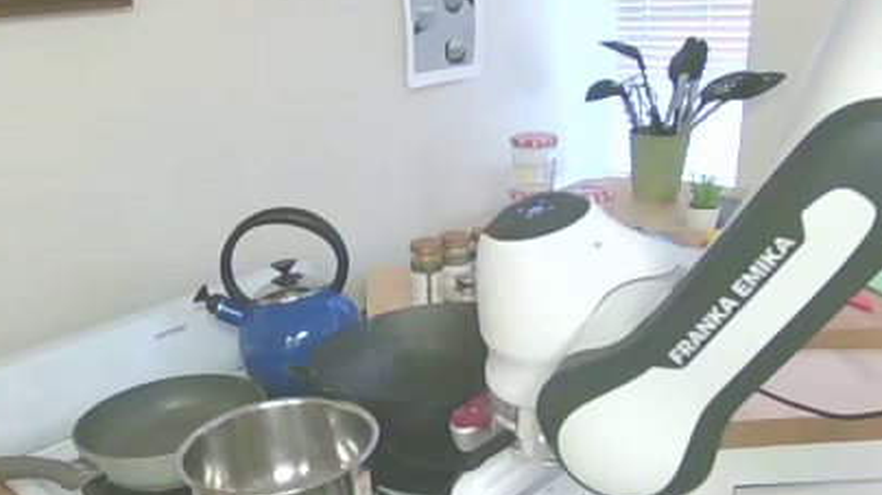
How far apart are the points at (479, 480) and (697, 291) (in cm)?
24.7
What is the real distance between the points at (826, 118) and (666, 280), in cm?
16.2
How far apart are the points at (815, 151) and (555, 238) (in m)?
0.18
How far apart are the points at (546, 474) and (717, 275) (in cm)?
27.6
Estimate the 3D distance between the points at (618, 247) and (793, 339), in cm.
14.6
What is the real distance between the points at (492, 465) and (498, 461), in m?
0.007
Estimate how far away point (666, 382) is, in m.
0.43
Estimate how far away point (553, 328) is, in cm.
55.0
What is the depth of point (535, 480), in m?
0.64
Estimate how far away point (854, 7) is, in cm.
37.6
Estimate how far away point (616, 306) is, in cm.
51.3
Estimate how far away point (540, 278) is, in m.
0.53
